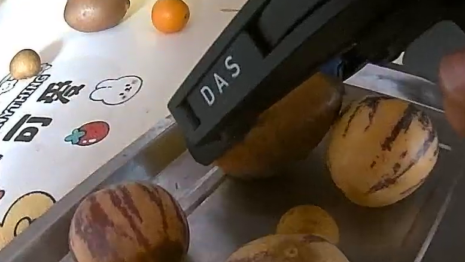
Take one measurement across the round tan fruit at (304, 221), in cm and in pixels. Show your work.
Real span ~ 2.5 cm
Edges: (281, 217), (337, 227)
Span in the image = sqrt((337 - 281)**2 + (227 - 217)**2) = 57 px
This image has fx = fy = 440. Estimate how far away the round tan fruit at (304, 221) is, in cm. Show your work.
Depth = focal length * real span / span in the image = 440 * 2.5 / 57 = 19.3 cm
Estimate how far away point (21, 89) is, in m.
0.326
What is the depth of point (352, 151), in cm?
19.6
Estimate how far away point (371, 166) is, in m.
0.193
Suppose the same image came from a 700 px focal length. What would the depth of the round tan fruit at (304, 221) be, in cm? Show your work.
Depth = focal length * real span / span in the image = 700 * 2.5 / 57 = 30.7 cm
